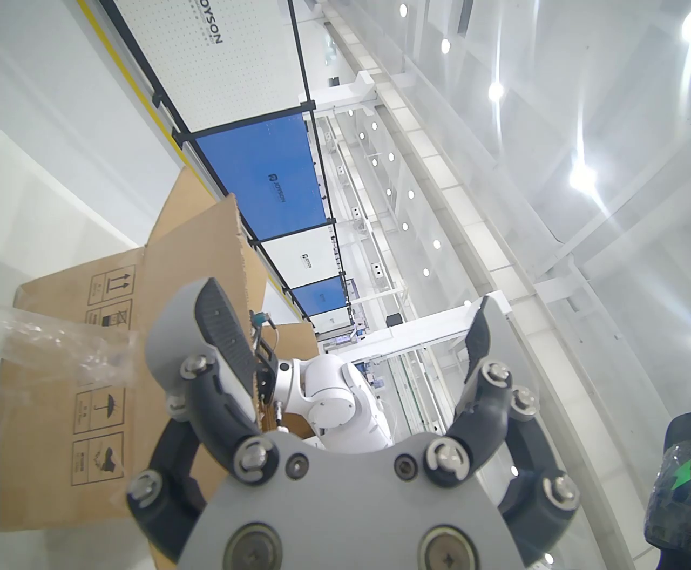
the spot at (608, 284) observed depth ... 351.7 centimetres
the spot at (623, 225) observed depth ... 314.7 centimetres
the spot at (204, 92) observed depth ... 177.6 centimetres
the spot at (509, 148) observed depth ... 447.5 centimetres
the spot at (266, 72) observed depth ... 177.4 centimetres
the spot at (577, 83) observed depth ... 315.1 centimetres
